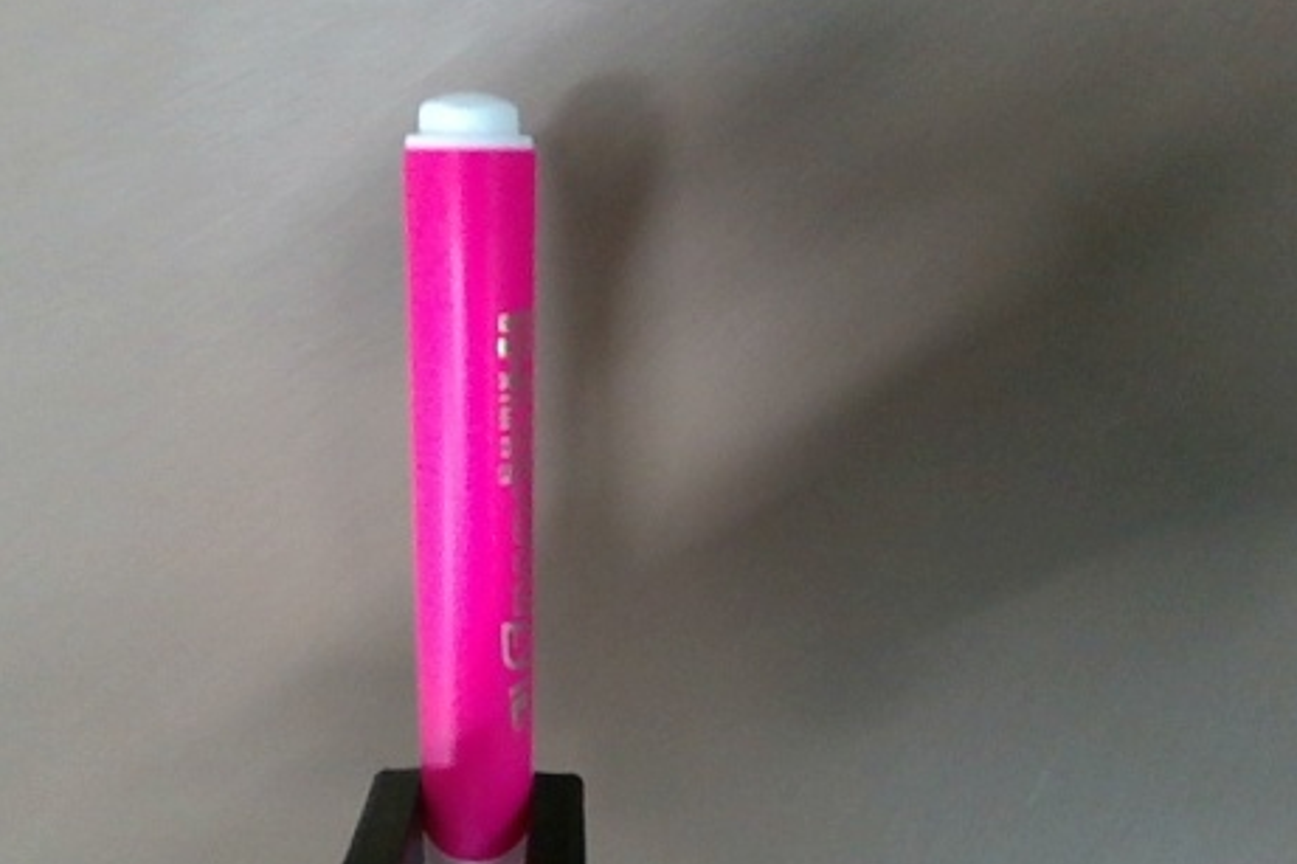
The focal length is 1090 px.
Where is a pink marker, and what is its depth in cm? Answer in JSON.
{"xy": [468, 159], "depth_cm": 12.2}
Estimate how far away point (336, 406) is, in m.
0.172
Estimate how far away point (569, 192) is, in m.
0.158
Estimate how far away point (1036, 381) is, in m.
0.161
